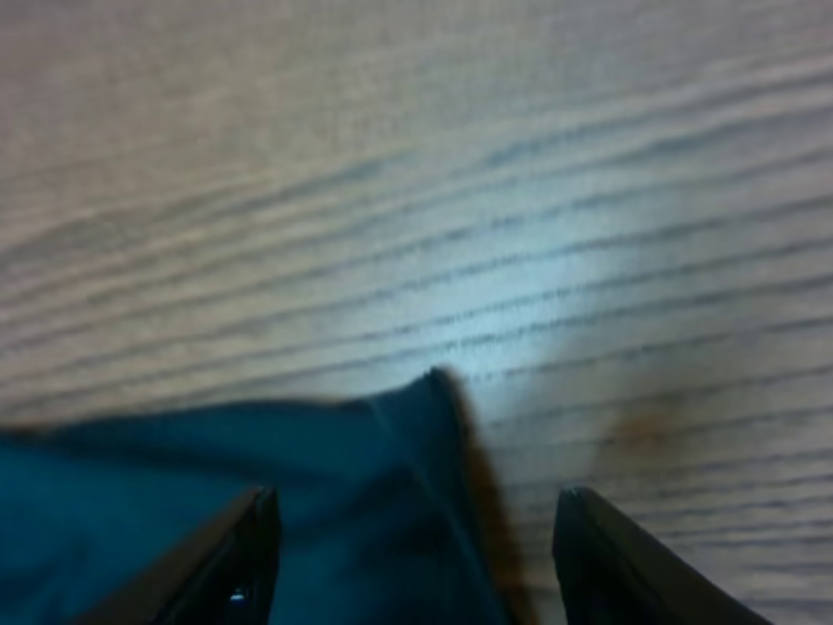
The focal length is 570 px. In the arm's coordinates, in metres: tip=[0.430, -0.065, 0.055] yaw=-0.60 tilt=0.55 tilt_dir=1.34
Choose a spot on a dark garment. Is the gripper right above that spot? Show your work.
Dark garment: pixel (16, 521)
Going straight down, the gripper lands at: (462, 455)
Gap right in the image ≈ -0.150 m
Gap up in the image ≈ -0.029 m
Image right, in the arm's axes = (cos(yaw), sin(yaw)) = (cos(-0.60), sin(-0.60)) = (0.825, -0.565)
Image up, in the arm's axes = (-sin(yaw), cos(yaw)) = (0.565, 0.825)
Move = gap right × image right + gap up × image up = -0.150 × (0.825, -0.565) + (-0.029) × (0.565, 0.825) = (-0.140, 0.061) m
New position = tip + move = (0.430, -0.065) + (-0.140, 0.061) = (0.290, -0.004) m
Distance to move = √((-0.140)² + 0.061²) = 0.153 m
Lined up (within 0.02 m)? 0.153 ≥ 0.02, so no
